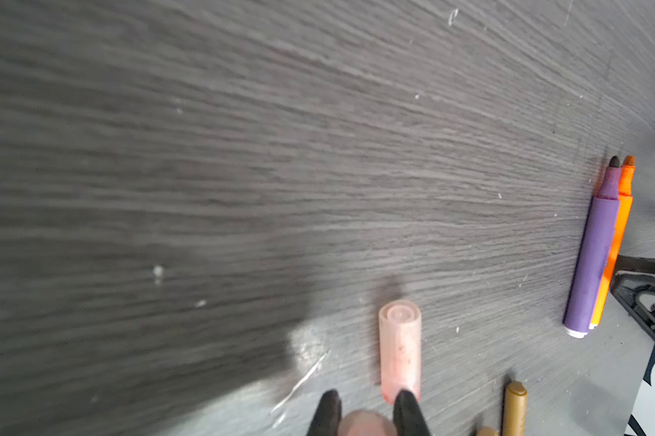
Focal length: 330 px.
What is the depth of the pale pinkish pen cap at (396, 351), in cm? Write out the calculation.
True size ~ 1.5 cm
Edge pixels: (379, 351), (420, 351)
Size in the image = 420 - 379 = 41 px
Depth = focal length * true size / size in the image = 330 * 1.5 / 41 = 12.1 cm
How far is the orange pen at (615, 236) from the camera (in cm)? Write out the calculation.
True size ~ 11.4 cm
Edge pixels: (598, 324), (632, 156)
Size in the image = sqrt((632 - 598)**2 + (324 - 156)**2) = 171 px
Depth = focal length * true size / size in the image = 330 * 11.4 / 171 = 22.0 cm
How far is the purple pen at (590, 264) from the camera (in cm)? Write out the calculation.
True size ~ 12.3 cm
Edge pixels: (573, 337), (617, 157)
Size in the image = sqrt((617 - 573)**2 + (337 - 157)**2) = 185 px
Depth = focal length * true size / size in the image = 330 * 12.3 / 185 = 21.9 cm
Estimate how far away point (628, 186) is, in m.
0.220
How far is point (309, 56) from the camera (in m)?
0.084
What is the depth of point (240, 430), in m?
0.098
